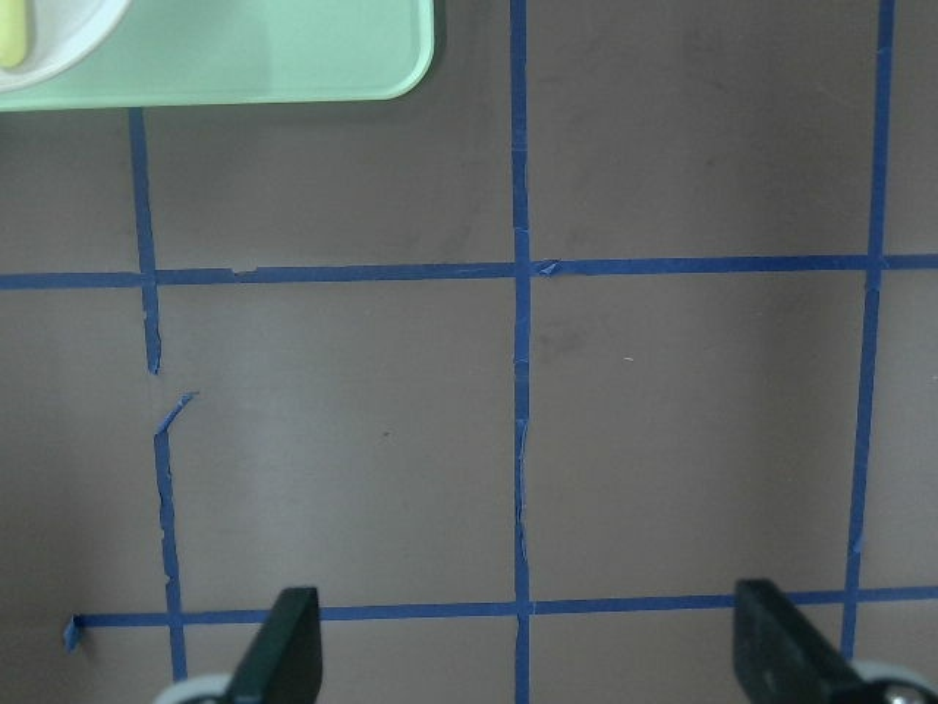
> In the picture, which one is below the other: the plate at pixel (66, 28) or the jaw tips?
the jaw tips
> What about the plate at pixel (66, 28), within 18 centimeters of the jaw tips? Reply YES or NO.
NO
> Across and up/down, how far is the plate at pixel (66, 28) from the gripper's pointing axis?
26.4 centimeters left, then 23.0 centimeters up
